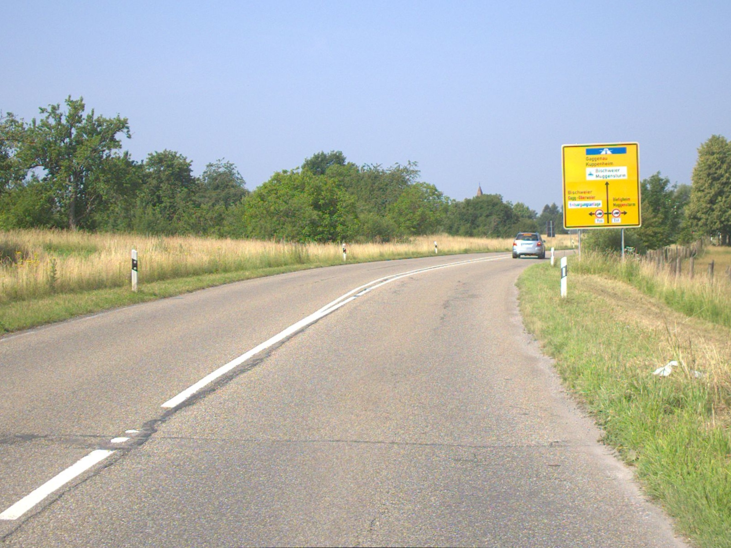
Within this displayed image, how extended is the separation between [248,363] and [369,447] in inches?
275

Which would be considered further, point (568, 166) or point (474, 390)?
point (568, 166)

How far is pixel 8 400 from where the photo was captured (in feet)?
47.0

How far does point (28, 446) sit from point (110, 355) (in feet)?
26.4

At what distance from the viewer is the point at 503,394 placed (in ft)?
52.7

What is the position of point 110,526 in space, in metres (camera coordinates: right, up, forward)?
(-1.35, -1.33, 8.30)

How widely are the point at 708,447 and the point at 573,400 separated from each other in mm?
5093

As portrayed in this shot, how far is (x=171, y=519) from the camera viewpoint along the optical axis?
27.9 feet

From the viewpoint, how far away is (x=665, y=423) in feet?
38.5

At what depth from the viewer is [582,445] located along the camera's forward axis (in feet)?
39.9

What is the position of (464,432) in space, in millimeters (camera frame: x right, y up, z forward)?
(829, -1314, 13103)

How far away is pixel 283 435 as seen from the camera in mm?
12417

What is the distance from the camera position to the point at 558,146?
63860 mm

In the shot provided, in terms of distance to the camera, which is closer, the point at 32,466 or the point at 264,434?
the point at 32,466

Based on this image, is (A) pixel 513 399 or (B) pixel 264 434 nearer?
(B) pixel 264 434

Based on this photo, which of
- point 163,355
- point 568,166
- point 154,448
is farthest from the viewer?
point 568,166

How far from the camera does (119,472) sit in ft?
33.1

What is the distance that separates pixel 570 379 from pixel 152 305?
15.9 meters

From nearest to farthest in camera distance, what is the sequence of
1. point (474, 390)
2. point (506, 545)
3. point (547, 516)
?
1. point (506, 545)
2. point (547, 516)
3. point (474, 390)

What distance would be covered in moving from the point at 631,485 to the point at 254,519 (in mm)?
2700

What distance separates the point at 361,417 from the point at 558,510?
477 cm

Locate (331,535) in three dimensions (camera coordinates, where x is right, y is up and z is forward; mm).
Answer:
(-179, -1358, 8177)

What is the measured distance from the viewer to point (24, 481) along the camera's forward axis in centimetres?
972
